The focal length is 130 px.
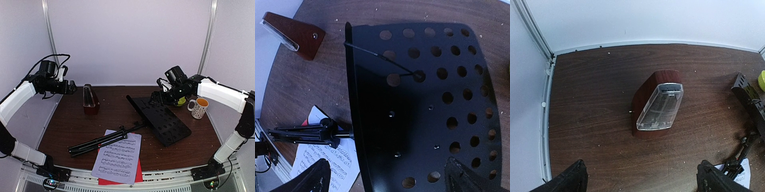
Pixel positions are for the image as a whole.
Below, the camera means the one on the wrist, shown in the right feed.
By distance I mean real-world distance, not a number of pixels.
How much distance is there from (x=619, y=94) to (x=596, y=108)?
75 millimetres

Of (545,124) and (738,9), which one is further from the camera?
(738,9)

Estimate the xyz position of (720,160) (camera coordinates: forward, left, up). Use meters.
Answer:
(0.331, -0.241, -0.183)

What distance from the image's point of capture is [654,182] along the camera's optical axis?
0.297 metres

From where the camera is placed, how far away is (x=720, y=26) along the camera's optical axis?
0.446 metres

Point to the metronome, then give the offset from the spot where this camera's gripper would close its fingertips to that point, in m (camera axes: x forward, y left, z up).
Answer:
(658,105), offset (0.108, -0.025, 0.045)

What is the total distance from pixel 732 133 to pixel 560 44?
688 mm

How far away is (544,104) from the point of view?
382mm

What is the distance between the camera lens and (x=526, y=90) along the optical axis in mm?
301

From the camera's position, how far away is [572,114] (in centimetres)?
34.3

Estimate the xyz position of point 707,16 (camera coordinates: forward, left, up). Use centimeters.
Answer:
(40.4, -25.7, 31.8)

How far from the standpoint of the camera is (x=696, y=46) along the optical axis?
19.69 inches

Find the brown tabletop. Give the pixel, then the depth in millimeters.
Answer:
(597,91), 378 millimeters

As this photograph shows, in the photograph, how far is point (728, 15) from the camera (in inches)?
15.30

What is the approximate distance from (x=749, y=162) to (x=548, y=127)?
66.5cm

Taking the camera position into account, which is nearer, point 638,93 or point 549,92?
point 638,93

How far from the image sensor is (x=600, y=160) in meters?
0.306

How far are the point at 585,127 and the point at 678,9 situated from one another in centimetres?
46.9
